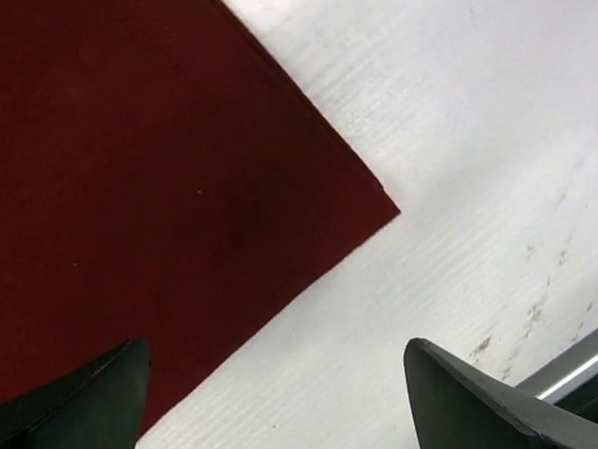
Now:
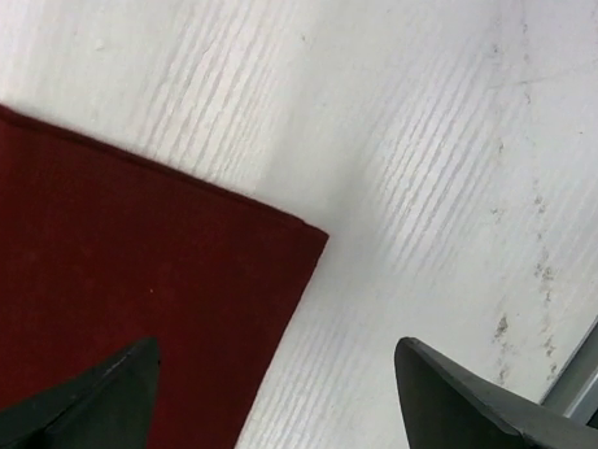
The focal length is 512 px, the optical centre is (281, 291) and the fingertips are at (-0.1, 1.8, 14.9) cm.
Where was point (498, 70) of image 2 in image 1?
[597, 131]
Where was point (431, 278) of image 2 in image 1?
[455, 286]
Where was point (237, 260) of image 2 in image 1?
[305, 199]
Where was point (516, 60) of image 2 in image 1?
out of view
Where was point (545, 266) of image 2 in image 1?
[538, 308]
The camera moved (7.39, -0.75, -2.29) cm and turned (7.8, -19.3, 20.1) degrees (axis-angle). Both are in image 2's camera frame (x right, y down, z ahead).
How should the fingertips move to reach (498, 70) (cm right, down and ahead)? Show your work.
Match in image 1: (597, 131)
Lens distortion: small
Corrected for the turn = (597, 131) rotated by (-7.8, 19.3, -20.1) degrees = (783, 13)
Disparity in x = 783 - 498 = 285 px
Pixels from centre = 783 - 281 = 502 px
Depth = (focal length · move right - pixels from centre · move ahead) / disparity = (512 · 7.39 - 502 · (-2.29)) / 285 = (3783.68 - (-1149.58)) / 285 = 4933.26 / 285 = 17.3 cm
Right of the camera = (x - centre x) · depth / focal length = (498 - 281) · 17.3 / 512 = 7.3 cm
Down from the camera = (y - centre y) · depth / focal length = (70 - 291) · 17.3 / 512 = -7.5 cm
From the fingertips = (right, down, depth) - fingertips = (7.3, -7.5, 17.3) - (-0.1, 1.8, 14.9) = (7.4, -9.3, 2.4) cm
Between the fingers? no
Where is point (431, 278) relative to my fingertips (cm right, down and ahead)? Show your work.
Match in image 1: (455, 286)
Lens distortion: small
Corrected for the turn = (455, 286) rotated by (-7.8, 19.3, -20.1) degrees = (675, 255)
Disparity in x = 675 - 431 = 244 px
Pixels from centre = 675 - 281 = 394 px
Depth = (focal length · move right - pixels from centre · move ahead) / disparity = (512 · 7.39 - 394 · (-2.29)) / 244 = (3783.68 - (-902.26)) / 244 = 4685.94 / 244 = 19.2 cm
Right of the camera = (x - centre x) · depth / focal length = (431 - 281) · 19.2 / 512 = 5.6 cm
Down from the camera = (y - centre y) · depth / focal length = (278 - 291) · 19.2 / 512 = -0.5 cm
From the fingertips = (right, down, depth) - fingertips = (5.6, -0.5, 19.2) - (-0.1, 1.8, 14.9) = (5.7, -2.3, 4.3) cm
Between the fingers? no
